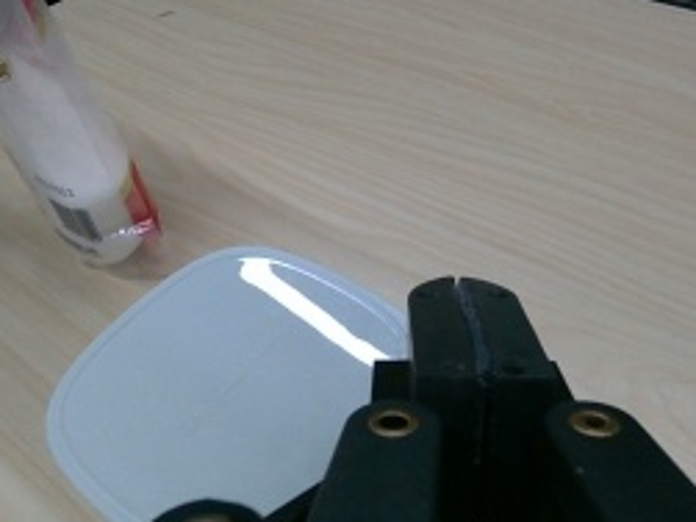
Comparing the spot at pixel (675, 245) with the spot at pixel (567, 59), the nearer to the camera is the spot at pixel (675, 245).
The spot at pixel (162, 201) and the spot at pixel (164, 242) sit about 36 mm from each other.
Of the spot at pixel (20, 331) and the spot at pixel (514, 6), the one nearer the lens is the spot at pixel (20, 331).
In camera coordinates, the spot at pixel (15, 312) has a depth of 319 mm.
The spot at pixel (164, 242) appears at a camera distance of 340 mm.
In camera coordinates, the spot at pixel (162, 201) has a depth of 365 mm.
Going straight from the spot at pixel (20, 331) to the spot at pixel (514, 6) covers 419 mm.
